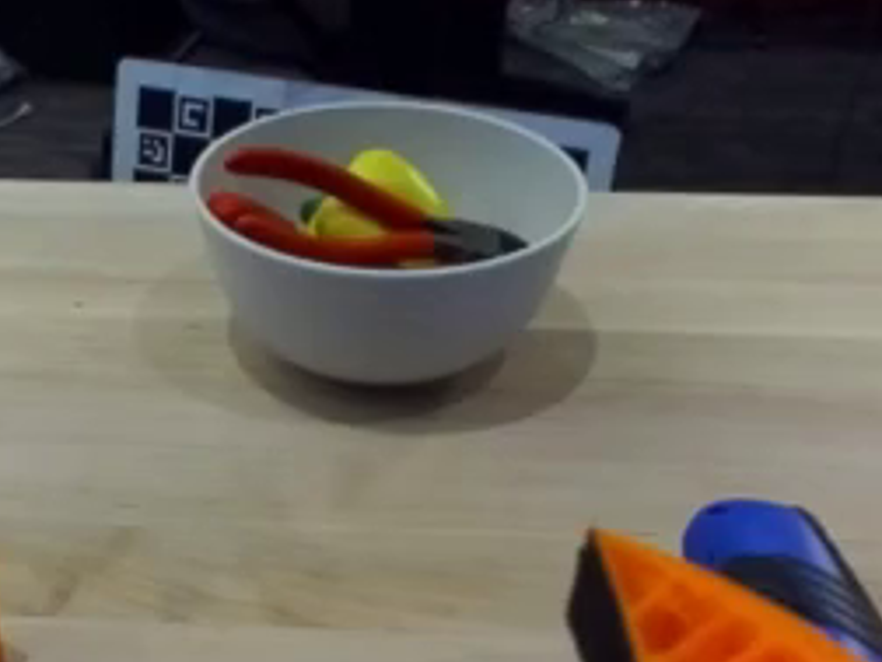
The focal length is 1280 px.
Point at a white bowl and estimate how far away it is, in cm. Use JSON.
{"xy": [365, 323], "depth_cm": 45.3}
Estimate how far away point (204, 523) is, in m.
0.44
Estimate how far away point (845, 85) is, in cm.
301.7
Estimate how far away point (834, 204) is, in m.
0.63
